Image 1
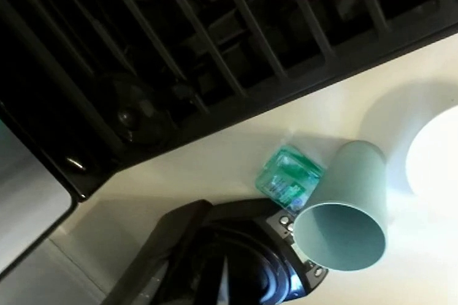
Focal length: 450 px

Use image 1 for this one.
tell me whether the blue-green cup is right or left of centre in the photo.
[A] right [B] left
A
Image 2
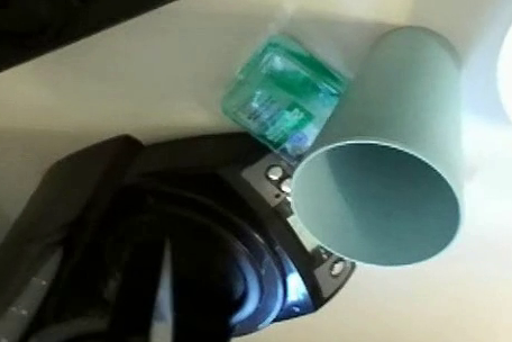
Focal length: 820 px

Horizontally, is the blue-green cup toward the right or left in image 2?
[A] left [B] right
B
